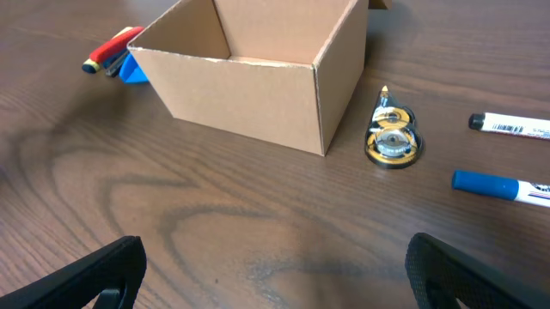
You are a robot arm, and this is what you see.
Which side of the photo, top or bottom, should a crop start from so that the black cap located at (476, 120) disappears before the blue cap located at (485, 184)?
Top.
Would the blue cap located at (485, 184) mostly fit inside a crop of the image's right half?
Yes.
